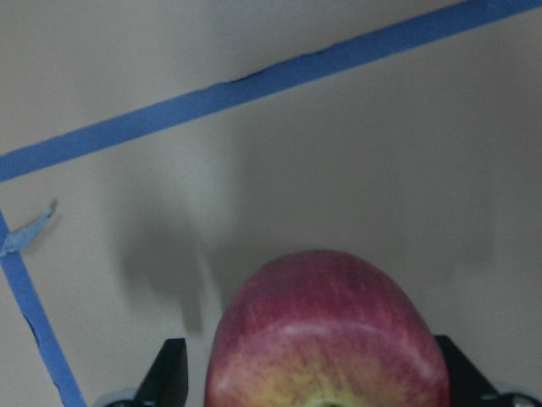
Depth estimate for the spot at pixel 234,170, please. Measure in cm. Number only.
15.0
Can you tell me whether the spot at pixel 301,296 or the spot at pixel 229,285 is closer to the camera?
spot at pixel 301,296
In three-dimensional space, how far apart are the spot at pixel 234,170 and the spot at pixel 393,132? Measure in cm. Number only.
6.1
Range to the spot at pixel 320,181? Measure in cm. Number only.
15.0
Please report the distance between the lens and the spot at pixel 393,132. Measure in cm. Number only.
14.6
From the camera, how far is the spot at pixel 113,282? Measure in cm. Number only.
16.0
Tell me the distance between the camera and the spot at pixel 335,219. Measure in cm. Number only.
15.3
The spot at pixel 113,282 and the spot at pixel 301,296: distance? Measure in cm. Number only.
8.2
